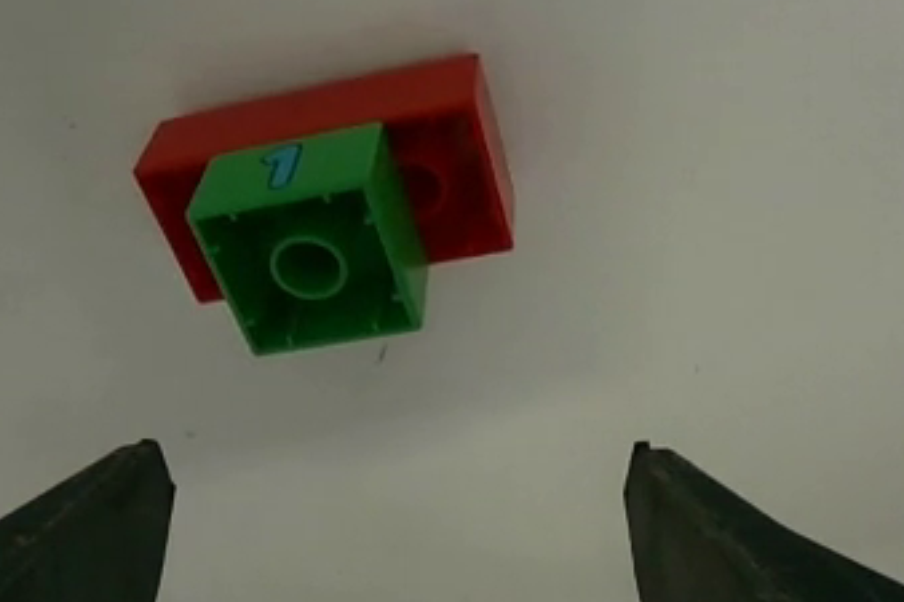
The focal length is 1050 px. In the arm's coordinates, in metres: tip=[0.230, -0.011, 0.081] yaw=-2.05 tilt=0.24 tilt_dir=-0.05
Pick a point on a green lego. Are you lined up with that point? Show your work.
Green lego: pixel (303, 223)
Going straight down, the gripper lands at: (423, 301)
Gap right in the image ≈ -0.020 m
Gap up in the image ≈ 0.013 m
Image right, in the arm's axes = (cos(yaw), sin(yaw)) = (cos(-2.05), sin(-2.05)) = (-0.461, -0.887)
Image up, in the arm's axes = (-sin(yaw), cos(yaw)) = (0.887, -0.461)
Move = gap right * image right + gap up * image up = -0.020 * (-0.461, -0.887) + 0.013 * (0.887, -0.461) = (0.021, 0.012) m
Target = tip + move = (0.230, -0.011) + (0.021, 0.012) = (0.251, 0.001) m
Length of the move = sqrt(0.021^2 + 0.012^2) = 0.024 m
Lined up (within 0.02 m)? 0.024 >= 0.02, so no
